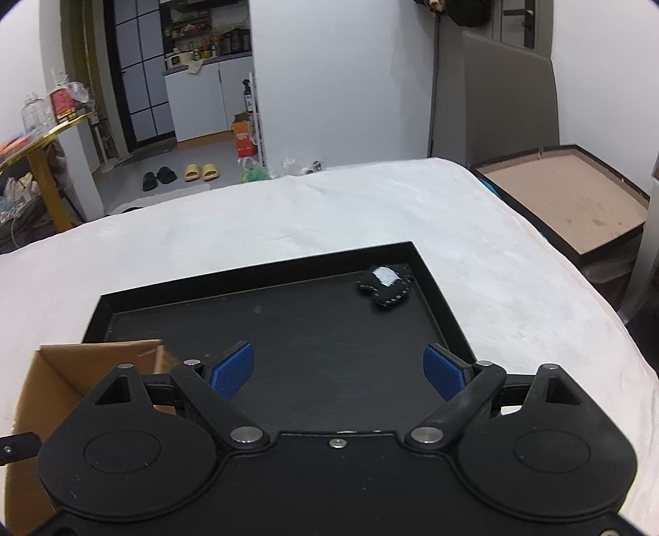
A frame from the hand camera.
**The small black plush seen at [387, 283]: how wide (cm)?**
5.4 centimetres

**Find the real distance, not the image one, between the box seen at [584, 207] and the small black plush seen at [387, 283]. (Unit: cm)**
49.2 centimetres

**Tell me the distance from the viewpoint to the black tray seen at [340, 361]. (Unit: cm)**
26.8 centimetres

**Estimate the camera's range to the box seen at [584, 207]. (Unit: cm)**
46.3 centimetres

